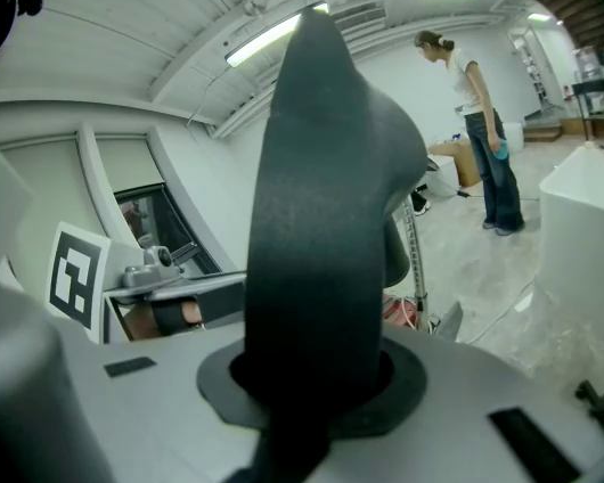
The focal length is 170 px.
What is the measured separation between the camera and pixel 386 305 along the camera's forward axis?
65.1 cm

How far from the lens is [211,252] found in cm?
186.6

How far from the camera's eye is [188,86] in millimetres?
1402

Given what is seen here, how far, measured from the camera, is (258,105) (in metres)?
2.113

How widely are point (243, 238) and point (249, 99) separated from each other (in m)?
2.356

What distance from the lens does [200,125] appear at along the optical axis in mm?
2161

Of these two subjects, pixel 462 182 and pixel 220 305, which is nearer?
pixel 220 305

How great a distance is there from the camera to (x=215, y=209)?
1935 mm

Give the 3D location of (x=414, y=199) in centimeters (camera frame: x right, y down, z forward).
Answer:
(146.2, -52.6, 192.8)

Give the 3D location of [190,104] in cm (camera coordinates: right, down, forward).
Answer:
(-154.4, -178.8, 169.5)

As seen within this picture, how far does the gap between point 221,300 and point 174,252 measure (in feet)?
6.421

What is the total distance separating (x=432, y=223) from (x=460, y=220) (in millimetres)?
312

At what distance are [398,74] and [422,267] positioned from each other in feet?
10.632

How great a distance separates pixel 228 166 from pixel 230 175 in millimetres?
188

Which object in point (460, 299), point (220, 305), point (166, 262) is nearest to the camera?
point (220, 305)

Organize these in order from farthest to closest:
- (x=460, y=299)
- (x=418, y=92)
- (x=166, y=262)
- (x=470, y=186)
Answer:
(x=418, y=92) → (x=470, y=186) → (x=460, y=299) → (x=166, y=262)

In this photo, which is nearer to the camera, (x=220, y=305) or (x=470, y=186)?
(x=220, y=305)

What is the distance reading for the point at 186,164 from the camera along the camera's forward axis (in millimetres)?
1720

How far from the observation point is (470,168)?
58.85 inches

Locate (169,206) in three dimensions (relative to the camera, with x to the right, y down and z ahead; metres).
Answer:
(-1.501, -0.359, 1.673)

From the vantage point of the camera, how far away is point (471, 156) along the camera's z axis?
1434 millimetres

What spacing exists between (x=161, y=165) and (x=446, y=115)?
4.140 metres

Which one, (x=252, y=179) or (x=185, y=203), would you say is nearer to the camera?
(x=185, y=203)
